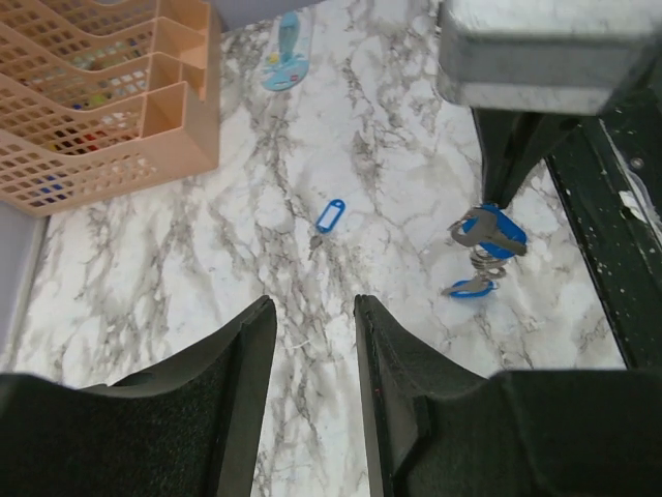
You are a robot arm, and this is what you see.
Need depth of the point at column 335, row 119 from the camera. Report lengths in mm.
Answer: 563
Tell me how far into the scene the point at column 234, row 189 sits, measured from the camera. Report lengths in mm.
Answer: 557
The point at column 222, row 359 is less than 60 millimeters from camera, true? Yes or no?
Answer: No.
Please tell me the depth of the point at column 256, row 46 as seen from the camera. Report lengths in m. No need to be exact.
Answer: 0.67
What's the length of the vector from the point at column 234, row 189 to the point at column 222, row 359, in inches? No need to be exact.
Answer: 20
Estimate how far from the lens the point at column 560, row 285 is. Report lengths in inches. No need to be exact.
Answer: 16
